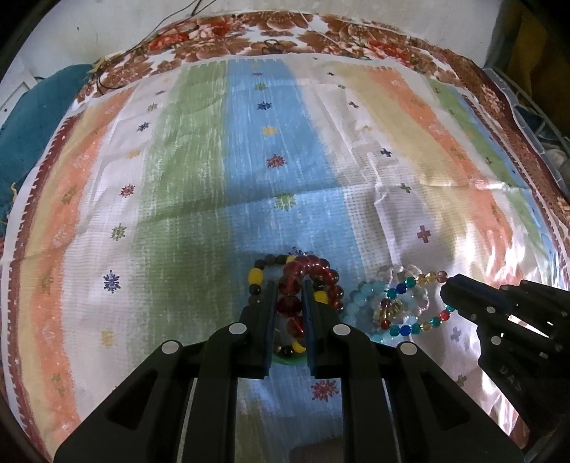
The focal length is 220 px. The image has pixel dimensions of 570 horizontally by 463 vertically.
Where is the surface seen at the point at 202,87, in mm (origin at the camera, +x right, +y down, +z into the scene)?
(-149, -256, 296)

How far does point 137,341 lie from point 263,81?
406 mm

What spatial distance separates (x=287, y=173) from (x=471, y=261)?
244 millimetres

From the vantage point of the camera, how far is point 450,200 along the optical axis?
0.225m

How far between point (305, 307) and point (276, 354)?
0.087 meters

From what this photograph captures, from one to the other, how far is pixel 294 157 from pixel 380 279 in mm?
157

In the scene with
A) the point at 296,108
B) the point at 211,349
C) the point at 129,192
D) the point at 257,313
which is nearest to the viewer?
the point at 211,349

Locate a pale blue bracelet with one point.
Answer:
(360,299)

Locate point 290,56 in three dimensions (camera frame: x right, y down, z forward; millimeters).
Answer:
(4, -409, 377)

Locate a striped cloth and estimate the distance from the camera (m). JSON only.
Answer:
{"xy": [249, 150], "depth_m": 0.238}

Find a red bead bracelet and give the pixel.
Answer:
(314, 265)

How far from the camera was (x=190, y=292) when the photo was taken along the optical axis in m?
0.170

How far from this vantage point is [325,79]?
32.7 cm

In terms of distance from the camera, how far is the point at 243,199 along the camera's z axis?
0.210 meters

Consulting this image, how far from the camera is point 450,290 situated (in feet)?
0.385

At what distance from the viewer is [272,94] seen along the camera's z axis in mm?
290

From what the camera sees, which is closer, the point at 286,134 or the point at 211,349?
the point at 211,349

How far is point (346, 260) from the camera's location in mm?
190

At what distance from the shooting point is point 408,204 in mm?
215

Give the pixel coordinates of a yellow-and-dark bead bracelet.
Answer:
(255, 276)
